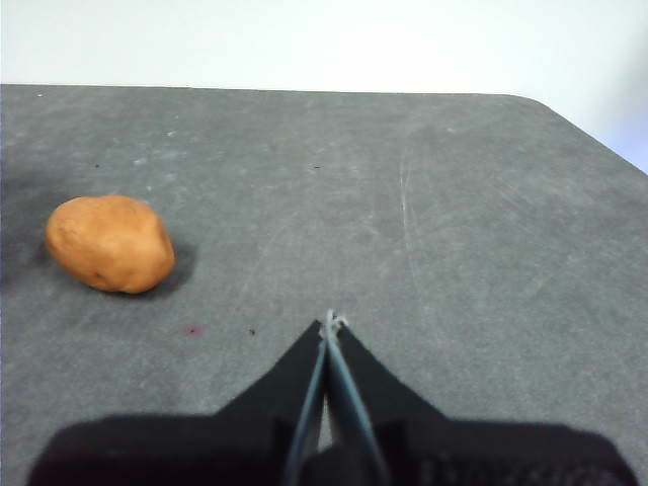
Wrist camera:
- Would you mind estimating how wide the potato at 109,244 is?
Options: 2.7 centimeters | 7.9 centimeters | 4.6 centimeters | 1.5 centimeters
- 7.9 centimeters
